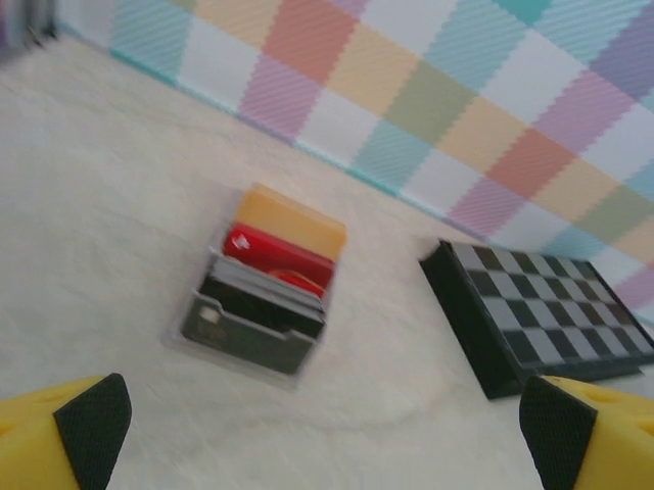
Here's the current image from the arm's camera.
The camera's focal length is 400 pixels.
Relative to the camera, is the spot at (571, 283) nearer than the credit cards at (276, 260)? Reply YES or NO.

NO

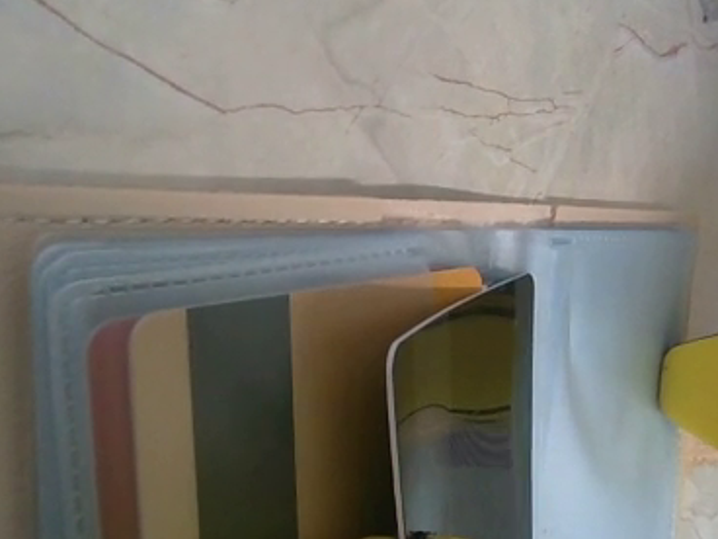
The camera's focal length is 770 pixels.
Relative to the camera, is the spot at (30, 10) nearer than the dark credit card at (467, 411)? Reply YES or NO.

YES

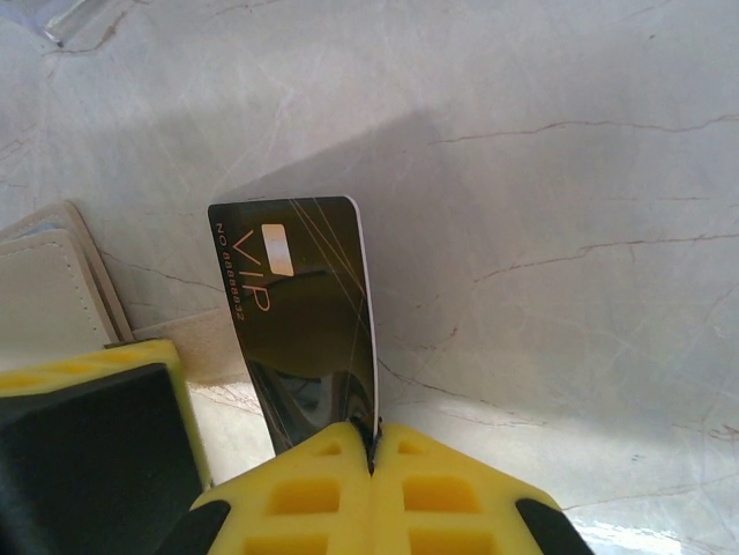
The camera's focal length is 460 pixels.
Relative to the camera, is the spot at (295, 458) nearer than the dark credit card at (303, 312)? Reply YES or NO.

YES

